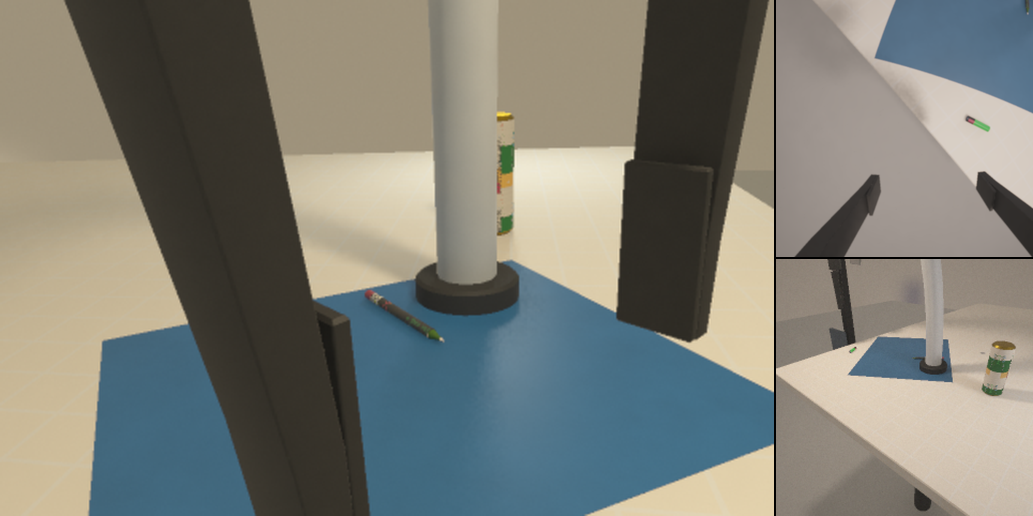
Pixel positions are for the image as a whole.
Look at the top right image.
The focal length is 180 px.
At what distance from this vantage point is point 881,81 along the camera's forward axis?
1.05 metres

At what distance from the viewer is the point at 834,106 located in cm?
108.4

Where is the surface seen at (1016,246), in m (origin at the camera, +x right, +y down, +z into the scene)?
(1.047, 1.123, 1.241)

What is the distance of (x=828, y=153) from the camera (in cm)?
113.6

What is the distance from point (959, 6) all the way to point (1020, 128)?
241mm

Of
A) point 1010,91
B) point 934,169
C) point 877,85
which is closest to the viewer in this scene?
point 1010,91

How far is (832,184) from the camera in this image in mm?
1173

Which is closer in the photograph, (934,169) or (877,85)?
(877,85)

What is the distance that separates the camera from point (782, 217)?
49.75 inches

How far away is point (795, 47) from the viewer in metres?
1.03

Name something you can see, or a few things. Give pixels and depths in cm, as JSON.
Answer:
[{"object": "battery", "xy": [978, 123], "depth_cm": 27.5}]

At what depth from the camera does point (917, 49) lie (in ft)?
0.88

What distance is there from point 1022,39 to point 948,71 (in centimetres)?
16.2

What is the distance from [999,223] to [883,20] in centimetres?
154.6

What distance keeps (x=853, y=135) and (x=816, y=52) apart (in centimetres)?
60.2

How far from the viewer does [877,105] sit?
1.07 meters

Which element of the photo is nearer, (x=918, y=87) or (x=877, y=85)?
(x=918, y=87)

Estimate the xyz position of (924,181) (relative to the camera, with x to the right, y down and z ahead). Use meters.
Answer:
(0.128, 0.344, 1.144)
